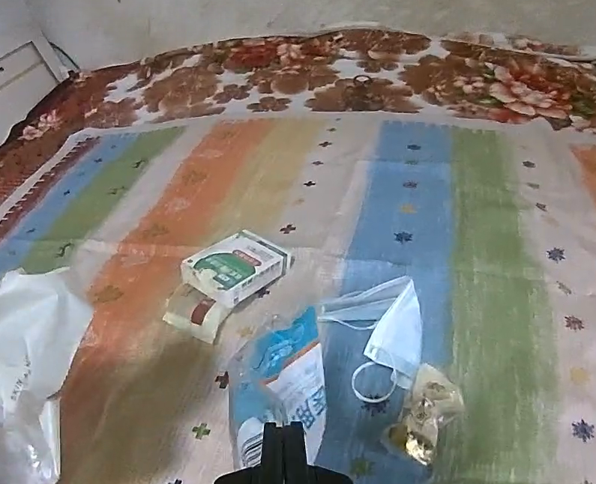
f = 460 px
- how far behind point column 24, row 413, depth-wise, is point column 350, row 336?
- 24.4 cm more distance.
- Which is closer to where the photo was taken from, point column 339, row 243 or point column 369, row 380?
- It's point column 369, row 380.
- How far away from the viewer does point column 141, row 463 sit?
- Roughly 34.4 cm from the viewpoint.
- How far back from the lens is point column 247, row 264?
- Estimated at 48.0 cm.
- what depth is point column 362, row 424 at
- It's 35.3 cm away.
